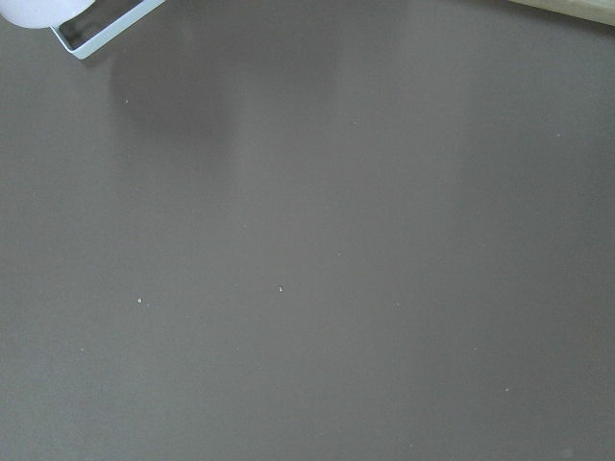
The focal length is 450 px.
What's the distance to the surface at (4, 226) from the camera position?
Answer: 34.0 centimeters.
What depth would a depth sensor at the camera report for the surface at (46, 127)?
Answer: 33.9 centimeters.
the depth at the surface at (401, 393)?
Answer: 35.0 centimeters.
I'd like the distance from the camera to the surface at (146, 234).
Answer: 34.3 centimeters.
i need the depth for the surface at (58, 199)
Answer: 34.1 centimeters.
